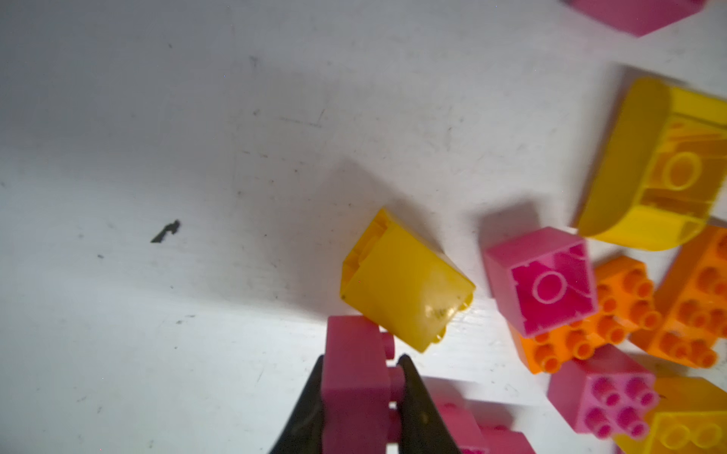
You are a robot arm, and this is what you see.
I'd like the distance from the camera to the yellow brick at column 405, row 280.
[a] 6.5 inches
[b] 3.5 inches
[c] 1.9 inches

[b]

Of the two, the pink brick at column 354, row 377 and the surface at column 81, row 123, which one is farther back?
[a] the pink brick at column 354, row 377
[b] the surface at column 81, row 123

[b]

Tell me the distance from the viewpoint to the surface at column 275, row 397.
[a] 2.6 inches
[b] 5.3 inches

[b]

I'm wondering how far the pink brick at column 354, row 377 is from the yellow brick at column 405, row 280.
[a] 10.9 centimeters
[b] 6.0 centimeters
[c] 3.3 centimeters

[c]

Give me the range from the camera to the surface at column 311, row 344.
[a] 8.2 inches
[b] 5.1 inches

[b]

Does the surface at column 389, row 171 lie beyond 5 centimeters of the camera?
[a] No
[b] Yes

[b]

